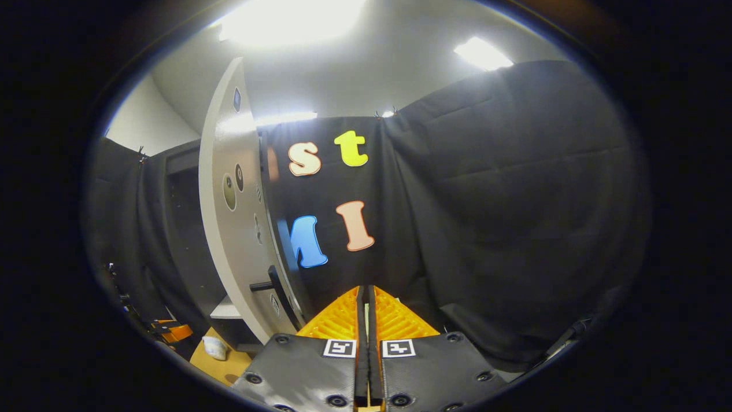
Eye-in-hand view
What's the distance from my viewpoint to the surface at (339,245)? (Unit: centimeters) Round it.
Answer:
99 centimeters
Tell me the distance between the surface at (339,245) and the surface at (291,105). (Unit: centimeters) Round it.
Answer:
118 centimeters
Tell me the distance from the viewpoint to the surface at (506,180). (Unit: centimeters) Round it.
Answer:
63 centimeters
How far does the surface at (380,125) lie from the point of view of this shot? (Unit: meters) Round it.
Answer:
1.29 meters
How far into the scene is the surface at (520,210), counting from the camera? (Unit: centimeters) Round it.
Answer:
59 centimeters
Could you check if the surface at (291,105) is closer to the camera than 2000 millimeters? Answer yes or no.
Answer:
yes
